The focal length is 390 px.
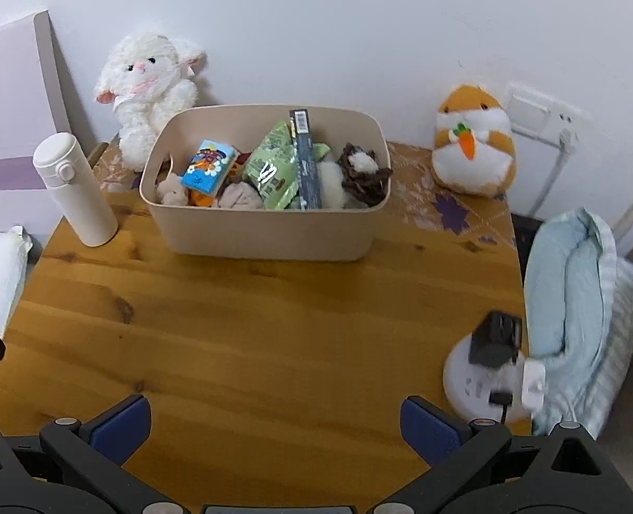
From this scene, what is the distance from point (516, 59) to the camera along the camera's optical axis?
0.498 m

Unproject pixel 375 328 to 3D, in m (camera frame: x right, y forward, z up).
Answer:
(0.073, 0.471, -0.086)

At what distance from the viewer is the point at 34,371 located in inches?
16.05

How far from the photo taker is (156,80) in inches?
21.05

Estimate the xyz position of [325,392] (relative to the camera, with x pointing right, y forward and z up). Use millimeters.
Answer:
(11, 427, -153)

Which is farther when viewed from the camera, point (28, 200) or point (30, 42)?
point (28, 200)

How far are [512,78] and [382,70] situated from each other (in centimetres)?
21.2

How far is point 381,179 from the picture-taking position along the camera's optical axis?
0.452 metres

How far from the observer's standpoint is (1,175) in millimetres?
702

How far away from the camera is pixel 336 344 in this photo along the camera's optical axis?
18.03 inches

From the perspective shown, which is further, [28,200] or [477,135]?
[28,200]

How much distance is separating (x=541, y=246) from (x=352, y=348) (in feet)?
1.378

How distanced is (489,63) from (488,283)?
0.341 metres

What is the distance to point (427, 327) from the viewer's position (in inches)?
18.65

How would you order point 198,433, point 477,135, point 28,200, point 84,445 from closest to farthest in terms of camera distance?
point 84,445, point 198,433, point 477,135, point 28,200

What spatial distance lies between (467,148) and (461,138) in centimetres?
1.7

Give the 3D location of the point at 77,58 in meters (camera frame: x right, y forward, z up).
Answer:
(-0.440, 0.580, 0.399)

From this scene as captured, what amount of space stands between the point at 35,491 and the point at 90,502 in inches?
0.44

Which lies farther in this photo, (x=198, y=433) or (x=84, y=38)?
(x=84, y=38)

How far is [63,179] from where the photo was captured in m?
0.403

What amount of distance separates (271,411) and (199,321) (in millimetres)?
144

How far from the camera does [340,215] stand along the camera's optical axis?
420mm

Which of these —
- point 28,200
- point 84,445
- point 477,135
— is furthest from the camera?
point 28,200
